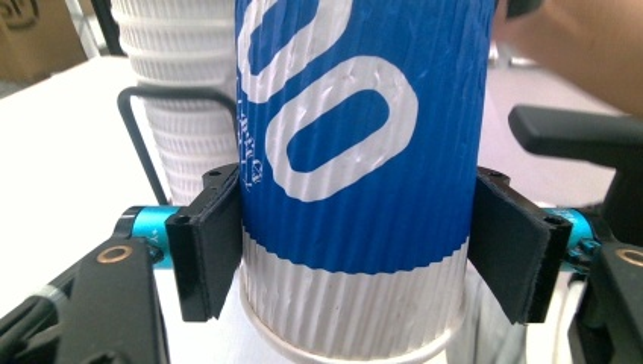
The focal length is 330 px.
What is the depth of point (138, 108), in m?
0.186
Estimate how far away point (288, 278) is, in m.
0.078
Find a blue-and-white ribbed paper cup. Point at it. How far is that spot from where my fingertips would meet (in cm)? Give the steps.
Where the fingertips would meet: pixel (349, 203), depth ≈ 11.4 cm
Blue-and-white ribbed paper cup: pixel (363, 70), depth ≈ 6.5 cm
Forward = object depth - fingertip depth = 6.5 - 11.4 = -4.9 cm
Right of the fingertips ≈ -0.1 cm
Down from the fingertips ≈ -2.9 cm
Total distance = sqrt(forward^2 + right^2 + down^2) = sqrt((-4.9)^2 + (-0.1)^2 + (-2.9)^2) = 5.7 cm
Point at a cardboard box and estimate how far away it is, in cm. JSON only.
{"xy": [41, 49], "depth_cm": 196.7}
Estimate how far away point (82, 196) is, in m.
0.292
